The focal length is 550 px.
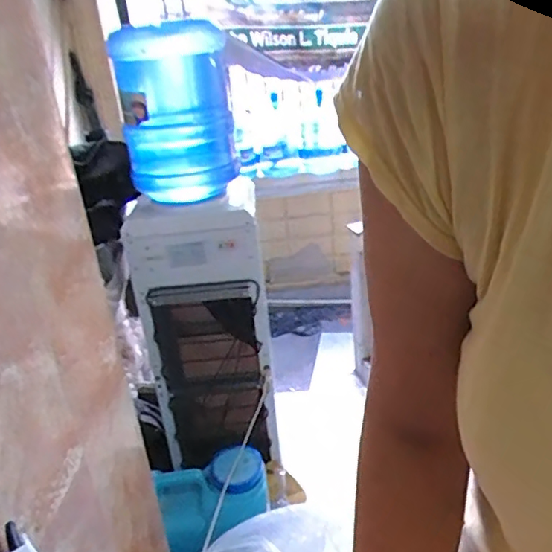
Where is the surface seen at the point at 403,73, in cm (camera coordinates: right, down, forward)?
(5.5, -8.8, 23.8)

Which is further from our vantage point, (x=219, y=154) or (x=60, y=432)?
(x=219, y=154)

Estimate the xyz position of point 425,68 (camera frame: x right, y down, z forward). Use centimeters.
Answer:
(6.2, -8.7, 23.1)

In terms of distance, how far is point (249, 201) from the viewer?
1.415 metres

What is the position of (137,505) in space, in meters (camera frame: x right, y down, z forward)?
(-0.247, 0.408, 0.982)

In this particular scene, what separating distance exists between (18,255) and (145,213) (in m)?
0.691

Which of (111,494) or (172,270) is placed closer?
(111,494)

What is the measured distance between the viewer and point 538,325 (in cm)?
22.2

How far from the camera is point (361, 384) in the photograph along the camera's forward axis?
274.4cm

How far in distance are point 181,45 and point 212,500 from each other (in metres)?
0.956

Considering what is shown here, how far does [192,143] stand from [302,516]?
31.31 inches

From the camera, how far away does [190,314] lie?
1.572m

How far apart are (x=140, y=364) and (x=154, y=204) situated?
730mm

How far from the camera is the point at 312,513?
1037 mm

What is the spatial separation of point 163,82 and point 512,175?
2.994 ft

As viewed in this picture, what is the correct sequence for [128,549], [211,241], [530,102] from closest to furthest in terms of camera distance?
1. [530,102]
2. [128,549]
3. [211,241]

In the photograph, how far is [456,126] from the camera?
23.2 centimetres

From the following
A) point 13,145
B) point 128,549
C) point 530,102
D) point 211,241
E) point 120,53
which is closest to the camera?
point 530,102

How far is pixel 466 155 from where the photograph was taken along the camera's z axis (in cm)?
23.4

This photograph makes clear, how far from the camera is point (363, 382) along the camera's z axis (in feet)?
8.987

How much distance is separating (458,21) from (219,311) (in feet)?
3.841

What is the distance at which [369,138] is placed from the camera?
27.1cm

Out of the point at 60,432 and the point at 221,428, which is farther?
the point at 221,428
